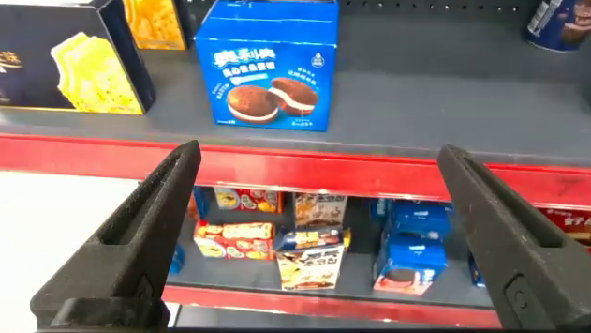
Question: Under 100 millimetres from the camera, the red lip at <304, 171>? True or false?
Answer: false

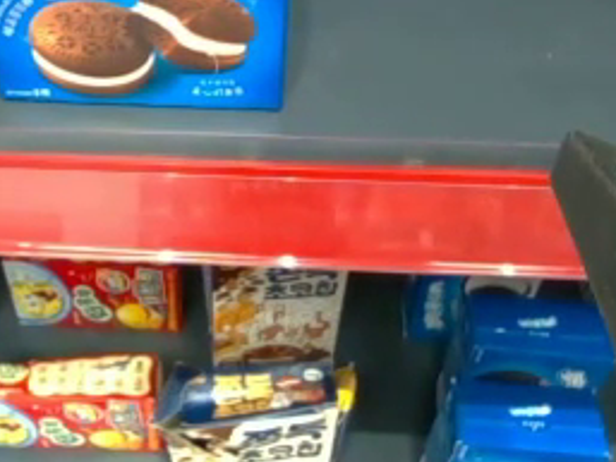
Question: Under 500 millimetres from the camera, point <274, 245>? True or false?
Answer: true

